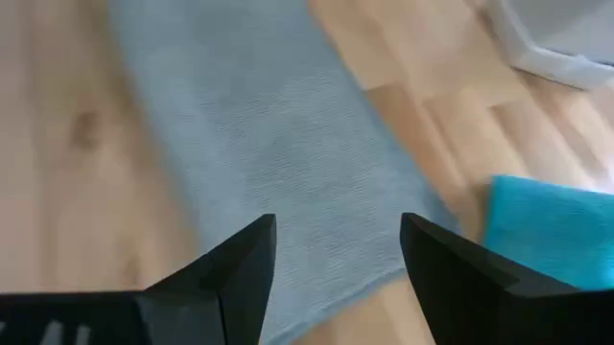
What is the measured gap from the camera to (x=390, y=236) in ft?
0.66

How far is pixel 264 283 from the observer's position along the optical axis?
87 mm

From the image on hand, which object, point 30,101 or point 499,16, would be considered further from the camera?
point 499,16

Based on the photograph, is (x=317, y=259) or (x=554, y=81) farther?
(x=554, y=81)

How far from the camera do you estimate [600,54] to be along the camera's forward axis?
22.9 cm

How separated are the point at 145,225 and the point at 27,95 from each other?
13.7 centimetres

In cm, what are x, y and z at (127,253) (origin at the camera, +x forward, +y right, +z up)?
(18.7, -11.1, -4.9)

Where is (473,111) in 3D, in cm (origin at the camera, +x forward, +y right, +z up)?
(24.3, 12.7, 4.8)

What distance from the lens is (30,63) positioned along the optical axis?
23.2 centimetres

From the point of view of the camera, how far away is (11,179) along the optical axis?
19.9 cm

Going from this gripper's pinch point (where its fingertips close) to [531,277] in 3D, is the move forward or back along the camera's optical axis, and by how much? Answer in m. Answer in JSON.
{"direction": "back", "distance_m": 0.047}

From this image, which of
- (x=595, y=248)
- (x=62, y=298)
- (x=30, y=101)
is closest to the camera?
(x=62, y=298)

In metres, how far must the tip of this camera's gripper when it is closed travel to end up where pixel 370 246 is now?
0.10

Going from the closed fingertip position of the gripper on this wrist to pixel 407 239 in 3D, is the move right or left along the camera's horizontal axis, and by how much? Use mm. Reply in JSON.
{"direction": "right", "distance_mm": 20}

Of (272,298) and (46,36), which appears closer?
(272,298)

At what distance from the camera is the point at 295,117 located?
0.23 meters

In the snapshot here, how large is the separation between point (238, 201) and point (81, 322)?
169mm

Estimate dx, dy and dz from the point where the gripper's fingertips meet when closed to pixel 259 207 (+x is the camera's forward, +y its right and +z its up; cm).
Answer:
(9.4, -4.4, -0.4)

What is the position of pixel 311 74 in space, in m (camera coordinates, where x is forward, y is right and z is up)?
(0.245, 0.000, 0.078)

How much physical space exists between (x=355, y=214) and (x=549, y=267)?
11.5 cm

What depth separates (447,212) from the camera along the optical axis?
0.21 metres

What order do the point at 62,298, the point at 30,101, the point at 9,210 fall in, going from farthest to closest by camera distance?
the point at 30,101, the point at 9,210, the point at 62,298

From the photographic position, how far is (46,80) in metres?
0.23

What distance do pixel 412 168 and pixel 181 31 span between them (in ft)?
0.70

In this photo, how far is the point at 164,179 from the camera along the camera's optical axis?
20.6 centimetres

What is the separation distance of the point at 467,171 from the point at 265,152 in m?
0.14

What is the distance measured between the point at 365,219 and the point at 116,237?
0.16m
